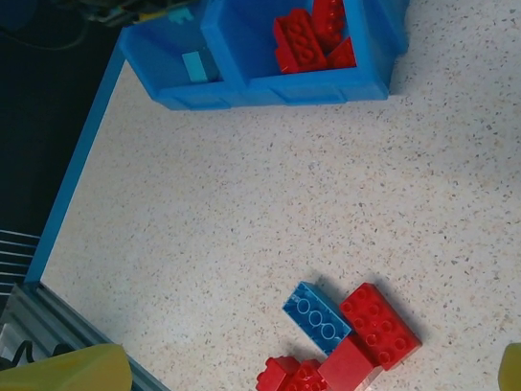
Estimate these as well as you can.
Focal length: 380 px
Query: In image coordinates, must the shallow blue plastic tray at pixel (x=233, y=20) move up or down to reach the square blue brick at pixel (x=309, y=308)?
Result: down
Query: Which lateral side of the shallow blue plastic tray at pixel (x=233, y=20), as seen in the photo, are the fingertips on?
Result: right
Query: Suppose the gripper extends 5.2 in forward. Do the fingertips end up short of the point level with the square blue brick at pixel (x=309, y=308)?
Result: yes
